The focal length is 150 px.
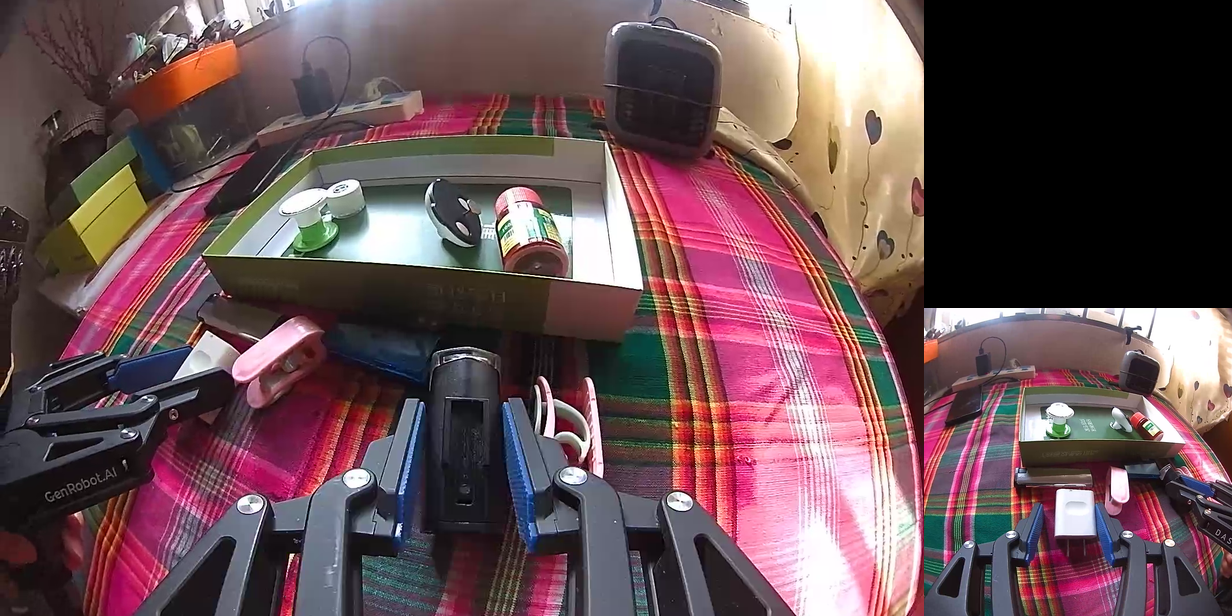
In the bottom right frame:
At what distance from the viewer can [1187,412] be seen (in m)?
0.480

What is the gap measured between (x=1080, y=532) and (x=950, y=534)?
124 millimetres

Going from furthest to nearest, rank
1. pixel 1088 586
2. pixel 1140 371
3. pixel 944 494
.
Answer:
1. pixel 1140 371
2. pixel 944 494
3. pixel 1088 586

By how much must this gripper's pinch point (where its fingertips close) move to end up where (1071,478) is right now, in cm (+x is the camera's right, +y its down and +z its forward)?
(0.3, -2.5, 1.4)

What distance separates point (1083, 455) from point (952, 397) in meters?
0.392

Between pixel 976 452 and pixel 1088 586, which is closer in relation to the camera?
pixel 1088 586

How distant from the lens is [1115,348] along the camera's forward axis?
41.8cm

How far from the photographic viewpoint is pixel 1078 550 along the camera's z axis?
0.350 ft

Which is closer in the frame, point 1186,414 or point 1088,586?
point 1088,586

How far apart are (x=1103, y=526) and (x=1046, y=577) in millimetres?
64

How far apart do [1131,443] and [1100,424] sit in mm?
82

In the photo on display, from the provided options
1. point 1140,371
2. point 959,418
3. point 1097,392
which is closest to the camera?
point 959,418

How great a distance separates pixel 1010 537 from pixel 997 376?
40.8 centimetres

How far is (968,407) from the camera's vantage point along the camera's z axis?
0.667 feet

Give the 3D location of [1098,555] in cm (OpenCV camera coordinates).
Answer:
(1.9, 7.9, 10.6)

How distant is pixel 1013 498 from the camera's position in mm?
126

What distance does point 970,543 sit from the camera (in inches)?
2.19

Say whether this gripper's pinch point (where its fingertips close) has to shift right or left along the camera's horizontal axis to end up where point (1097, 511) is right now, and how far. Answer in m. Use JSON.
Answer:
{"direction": "right", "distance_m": 0.025}

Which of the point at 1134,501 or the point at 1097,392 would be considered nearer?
the point at 1134,501

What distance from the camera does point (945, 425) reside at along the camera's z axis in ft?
0.577

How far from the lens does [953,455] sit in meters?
0.143

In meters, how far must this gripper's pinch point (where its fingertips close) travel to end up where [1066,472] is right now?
0.035

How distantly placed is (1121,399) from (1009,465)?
0.812 feet

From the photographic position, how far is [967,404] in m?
0.208

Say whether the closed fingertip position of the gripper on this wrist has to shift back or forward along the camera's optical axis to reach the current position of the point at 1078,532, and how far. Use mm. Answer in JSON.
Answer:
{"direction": "back", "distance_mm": 29}

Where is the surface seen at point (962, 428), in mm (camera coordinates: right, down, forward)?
(-186, -58, 177)

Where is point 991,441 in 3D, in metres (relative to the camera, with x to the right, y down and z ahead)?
(-0.114, -0.028, 0.168)
